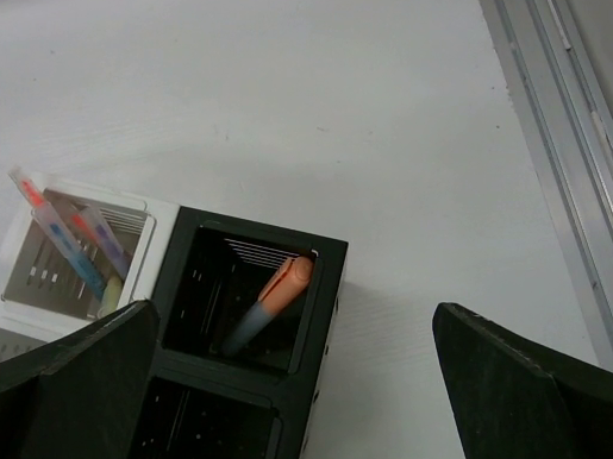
depth order point (481, 220) vs point (470, 444) - farther: point (481, 220)
z offset point (30, 12) from point (155, 217): 21.4 centimeters
point (92, 104)/point (73, 190) farther from lens: point (92, 104)
